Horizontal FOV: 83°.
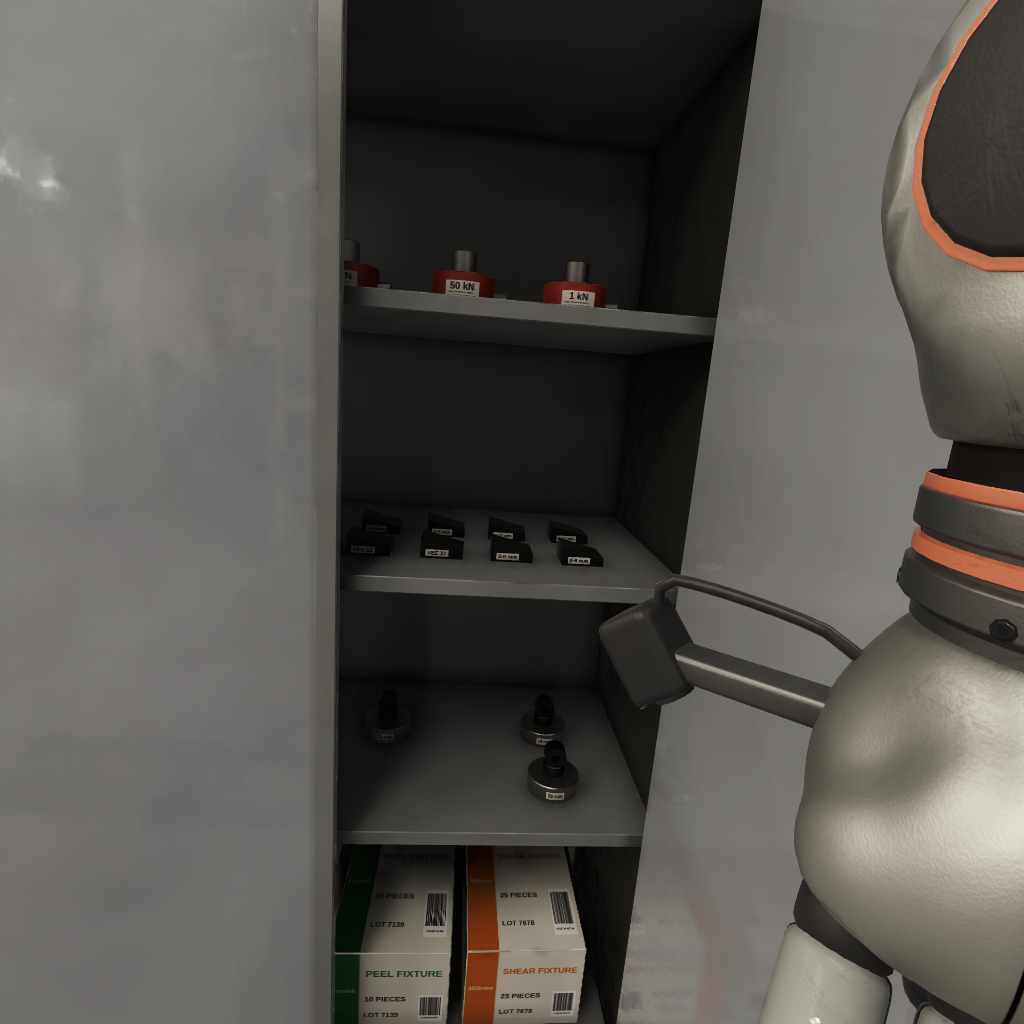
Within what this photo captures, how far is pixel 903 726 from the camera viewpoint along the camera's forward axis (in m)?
0.111

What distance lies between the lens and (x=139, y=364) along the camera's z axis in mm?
577

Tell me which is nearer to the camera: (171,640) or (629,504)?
(171,640)

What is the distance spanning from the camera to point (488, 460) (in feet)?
3.489

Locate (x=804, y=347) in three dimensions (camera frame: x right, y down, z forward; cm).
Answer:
(22.1, -12.5, 44.0)

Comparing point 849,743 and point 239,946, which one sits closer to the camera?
point 849,743

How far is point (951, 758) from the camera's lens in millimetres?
99

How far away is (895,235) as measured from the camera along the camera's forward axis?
11.4cm

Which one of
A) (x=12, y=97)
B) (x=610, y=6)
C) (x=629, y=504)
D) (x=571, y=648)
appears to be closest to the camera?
(x=12, y=97)

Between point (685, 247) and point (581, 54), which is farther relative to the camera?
point (685, 247)

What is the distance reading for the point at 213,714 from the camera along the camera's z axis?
0.663 meters

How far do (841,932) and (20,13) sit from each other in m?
0.816

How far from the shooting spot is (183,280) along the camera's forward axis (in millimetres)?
563

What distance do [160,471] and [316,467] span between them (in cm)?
15.9

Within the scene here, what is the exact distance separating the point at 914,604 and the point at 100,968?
101.4 cm

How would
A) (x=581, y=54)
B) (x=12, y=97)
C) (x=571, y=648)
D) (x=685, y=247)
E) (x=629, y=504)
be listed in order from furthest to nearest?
1. (x=571, y=648)
2. (x=629, y=504)
3. (x=685, y=247)
4. (x=581, y=54)
5. (x=12, y=97)

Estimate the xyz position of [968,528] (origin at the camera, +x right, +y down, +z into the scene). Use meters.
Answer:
(0.081, 0.003, 0.103)

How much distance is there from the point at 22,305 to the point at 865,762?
0.741 metres

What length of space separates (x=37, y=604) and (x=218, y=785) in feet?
0.926

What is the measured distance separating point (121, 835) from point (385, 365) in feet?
2.485

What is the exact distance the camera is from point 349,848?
47.40 inches

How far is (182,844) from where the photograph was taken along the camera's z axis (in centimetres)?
69.6

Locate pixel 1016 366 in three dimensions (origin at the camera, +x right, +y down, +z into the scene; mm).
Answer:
(79, -23, 91)
